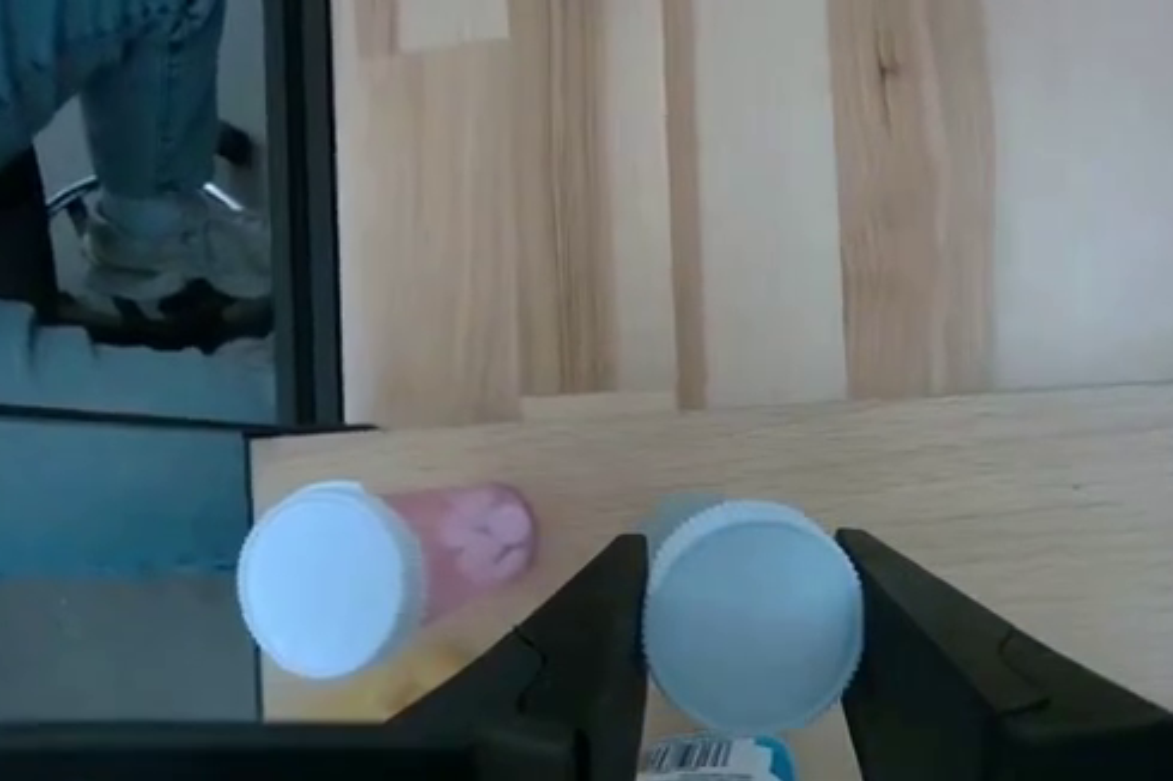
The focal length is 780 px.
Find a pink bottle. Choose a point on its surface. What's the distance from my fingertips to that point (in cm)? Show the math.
Where the fingertips would meet: pixel (737, 571), depth ≈ 10.9 cm
Pink bottle: pixel (360, 566), depth ≈ 10.7 cm
Forward = object depth − fingertip depth = 10.7 − 10.9 = -0.2 cm
Right of the fingertips ≈ -5.2 cm
Down from the fingertips ≈ -0.1 cm
Straight-line distance = √(forward² + right² + down²) = √((-0.2)² + (-5.2)² + (-0.1)²) = 5.2 cm
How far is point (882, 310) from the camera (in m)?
0.197
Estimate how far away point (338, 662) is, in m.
0.106
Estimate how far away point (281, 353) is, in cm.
22.5
